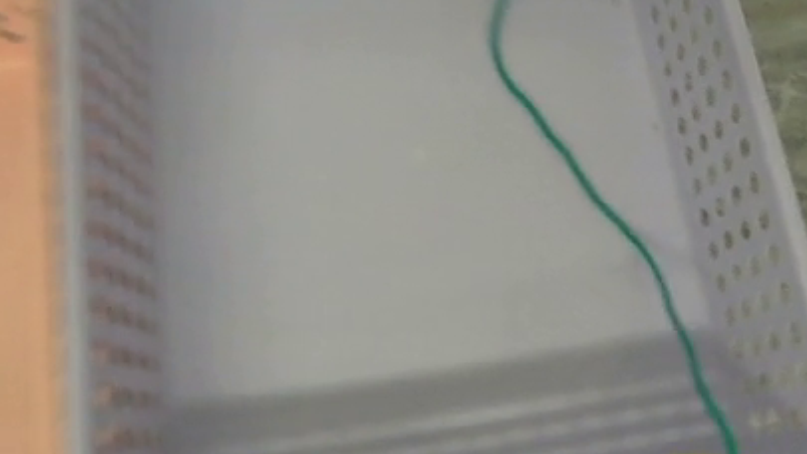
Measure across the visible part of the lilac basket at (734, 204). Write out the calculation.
Real size ≈ 25.5 cm
Edges: (67, 190), (781, 147)
Size in the image = √((781 − 67)² + (190 − 147)²) = 715 px
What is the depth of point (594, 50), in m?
0.386
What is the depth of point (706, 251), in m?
0.343
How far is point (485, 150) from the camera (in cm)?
36.5
